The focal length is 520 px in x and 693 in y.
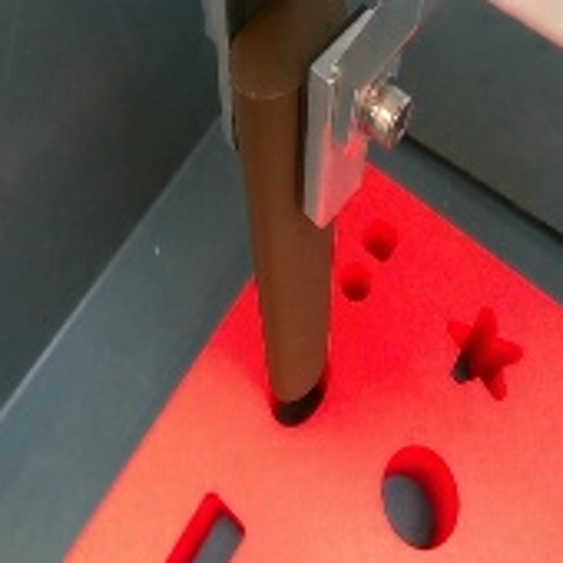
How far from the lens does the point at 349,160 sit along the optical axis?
0.414 ft

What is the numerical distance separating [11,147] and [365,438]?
0.221 m

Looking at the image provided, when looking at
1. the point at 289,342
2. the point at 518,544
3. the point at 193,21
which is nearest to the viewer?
the point at 289,342

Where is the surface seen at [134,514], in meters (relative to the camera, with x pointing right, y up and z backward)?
(-0.070, -0.083, -0.245)

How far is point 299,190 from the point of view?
0.141 metres

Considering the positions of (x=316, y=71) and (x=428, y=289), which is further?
(x=428, y=289)

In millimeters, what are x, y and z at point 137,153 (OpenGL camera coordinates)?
(-98, 65, -344)

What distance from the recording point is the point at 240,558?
23.7cm

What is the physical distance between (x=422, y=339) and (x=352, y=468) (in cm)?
6.4

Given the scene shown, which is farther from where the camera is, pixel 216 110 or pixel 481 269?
pixel 216 110

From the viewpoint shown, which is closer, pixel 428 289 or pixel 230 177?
pixel 428 289

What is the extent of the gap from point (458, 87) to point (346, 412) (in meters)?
0.195

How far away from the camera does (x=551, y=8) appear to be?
6.8 centimetres

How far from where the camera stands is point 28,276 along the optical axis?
306 millimetres

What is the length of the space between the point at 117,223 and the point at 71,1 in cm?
11.3

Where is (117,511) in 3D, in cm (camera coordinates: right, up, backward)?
(-7.8, -8.3, -24.5)

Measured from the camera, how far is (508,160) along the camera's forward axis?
348mm

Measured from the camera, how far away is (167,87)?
1.142 feet

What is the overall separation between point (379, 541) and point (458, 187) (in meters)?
0.203

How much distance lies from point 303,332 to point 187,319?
0.157 m

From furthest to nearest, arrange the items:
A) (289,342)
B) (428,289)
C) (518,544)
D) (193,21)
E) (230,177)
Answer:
(230,177) → (193,21) → (428,289) → (518,544) → (289,342)

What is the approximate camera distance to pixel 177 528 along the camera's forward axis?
24.2 centimetres

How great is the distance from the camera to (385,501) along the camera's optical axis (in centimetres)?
28.4
